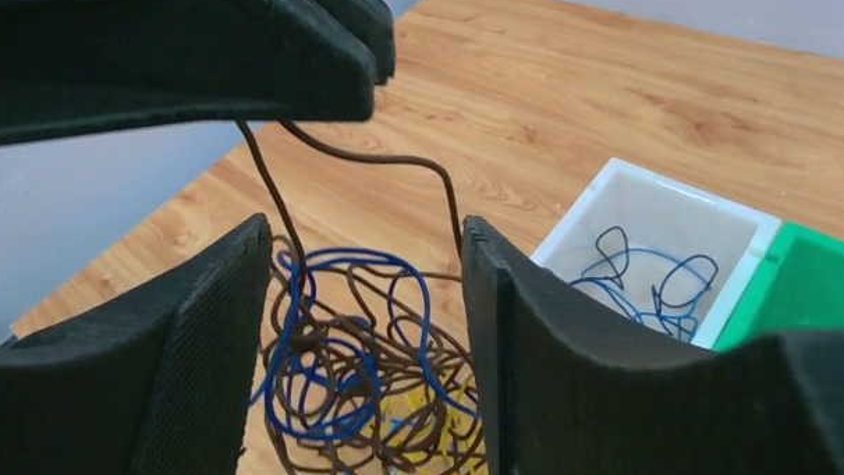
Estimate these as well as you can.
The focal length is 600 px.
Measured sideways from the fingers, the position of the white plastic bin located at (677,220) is 21.6 centimetres right.
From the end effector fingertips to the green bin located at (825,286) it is 37.7 centimetres.
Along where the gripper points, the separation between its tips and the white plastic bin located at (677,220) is 16.7 centimetres.
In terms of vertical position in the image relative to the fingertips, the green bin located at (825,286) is further down.
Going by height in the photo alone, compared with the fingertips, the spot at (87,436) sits lower.
